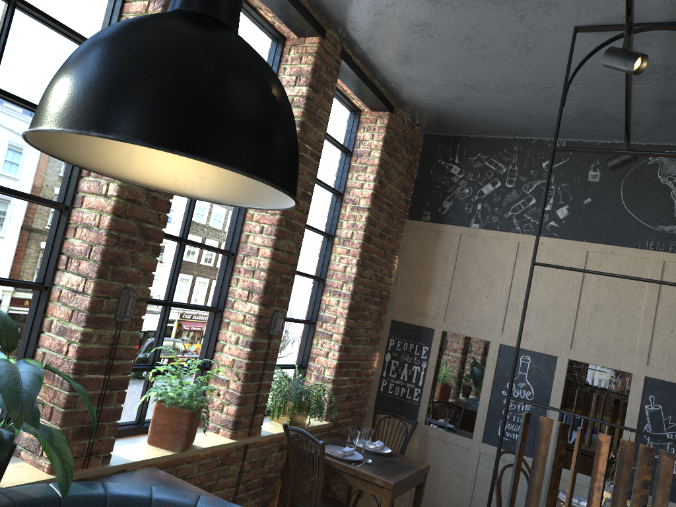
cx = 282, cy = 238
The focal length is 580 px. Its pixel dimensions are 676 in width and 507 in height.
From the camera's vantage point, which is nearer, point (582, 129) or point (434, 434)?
point (582, 129)

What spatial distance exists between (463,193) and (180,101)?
14.3 feet

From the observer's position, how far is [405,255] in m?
5.04

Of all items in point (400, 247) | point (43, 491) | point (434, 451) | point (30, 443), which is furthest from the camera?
point (400, 247)

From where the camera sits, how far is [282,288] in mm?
3481

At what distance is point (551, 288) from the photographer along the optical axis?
14.5 ft

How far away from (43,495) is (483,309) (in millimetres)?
3579

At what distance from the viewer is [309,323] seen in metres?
4.40

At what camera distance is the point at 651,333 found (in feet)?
13.3

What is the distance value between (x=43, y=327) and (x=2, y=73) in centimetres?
100

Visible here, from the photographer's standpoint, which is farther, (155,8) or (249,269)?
(249,269)

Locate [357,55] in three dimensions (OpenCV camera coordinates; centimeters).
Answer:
(49, -122, 387)

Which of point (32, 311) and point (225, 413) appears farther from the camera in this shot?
point (225, 413)

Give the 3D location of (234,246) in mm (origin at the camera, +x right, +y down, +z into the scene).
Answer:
(-290, 48, 3467)

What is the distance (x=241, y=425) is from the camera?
10.9 feet

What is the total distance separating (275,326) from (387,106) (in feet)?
6.61

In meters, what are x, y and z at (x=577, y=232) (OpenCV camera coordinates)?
(2.24, -0.05, 4.42)

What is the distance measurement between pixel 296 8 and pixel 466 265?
260cm

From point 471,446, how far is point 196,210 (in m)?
2.92

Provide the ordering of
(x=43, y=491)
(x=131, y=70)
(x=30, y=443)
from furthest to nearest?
(x=30, y=443) → (x=43, y=491) → (x=131, y=70)

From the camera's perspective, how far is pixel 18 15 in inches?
85.2

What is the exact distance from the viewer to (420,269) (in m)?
4.95

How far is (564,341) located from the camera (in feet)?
14.1
